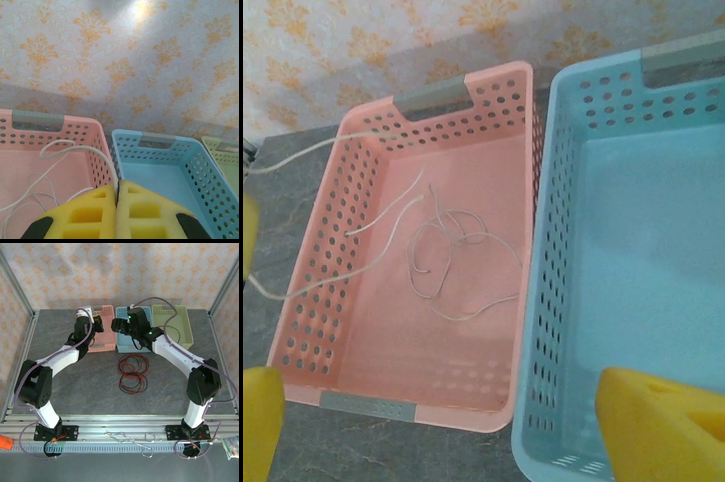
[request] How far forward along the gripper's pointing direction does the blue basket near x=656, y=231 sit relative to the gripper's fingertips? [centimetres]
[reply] That'd be 20.8 cm.
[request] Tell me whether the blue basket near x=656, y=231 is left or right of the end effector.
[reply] Going by the photo, right.
